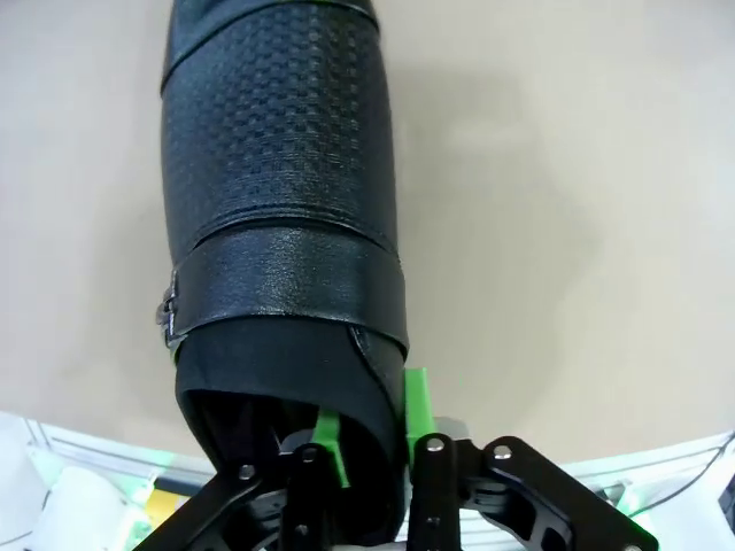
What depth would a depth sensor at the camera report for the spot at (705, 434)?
22.6cm.
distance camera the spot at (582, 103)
15.5cm.
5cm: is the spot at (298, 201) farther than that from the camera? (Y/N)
Y.
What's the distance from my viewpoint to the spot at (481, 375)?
20.4cm.
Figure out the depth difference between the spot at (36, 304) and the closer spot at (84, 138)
3.4cm.
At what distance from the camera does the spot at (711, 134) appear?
15.4cm.
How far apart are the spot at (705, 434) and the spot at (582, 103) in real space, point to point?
26.0cm.
